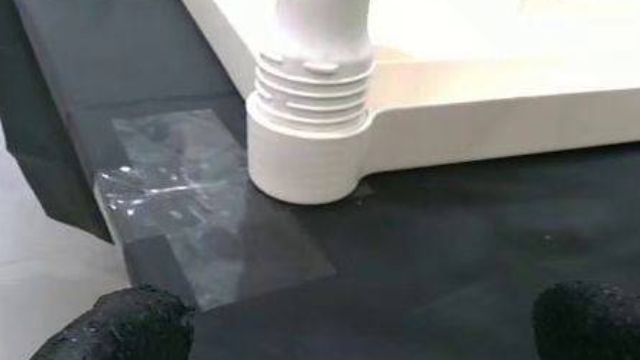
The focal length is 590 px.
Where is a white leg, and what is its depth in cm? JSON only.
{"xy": [308, 110], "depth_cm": 23.3}
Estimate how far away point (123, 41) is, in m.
0.404
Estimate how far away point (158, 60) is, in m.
0.382
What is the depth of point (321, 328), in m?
0.207
